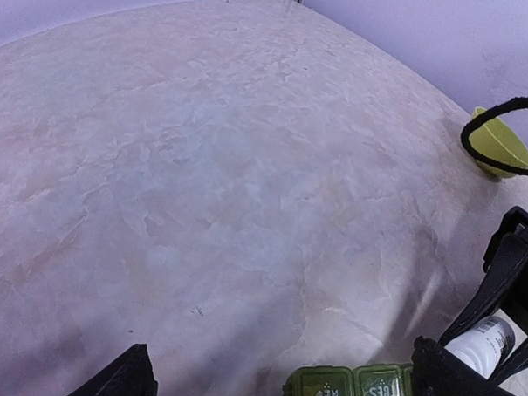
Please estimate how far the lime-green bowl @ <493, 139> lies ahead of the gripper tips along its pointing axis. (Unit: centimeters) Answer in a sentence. Measured along the approach axis, the fingertips are short of the lime-green bowl @ <493, 139> by 24.5 centimeters.
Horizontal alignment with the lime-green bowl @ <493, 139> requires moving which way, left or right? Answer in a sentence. To center on the lime-green bowl @ <493, 139>, the arm must translate right.
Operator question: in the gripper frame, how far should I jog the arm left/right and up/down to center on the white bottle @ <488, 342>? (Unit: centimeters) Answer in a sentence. Aligning the claw with the white bottle @ <488, 342> in the tool frame takes 10.6 centimeters to the right and 2.8 centimeters down.
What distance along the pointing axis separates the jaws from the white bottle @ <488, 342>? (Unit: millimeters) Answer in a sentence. Moving straight along its axis, the tool tip reaches the level of the white bottle @ <488, 342> after 17 millimeters.
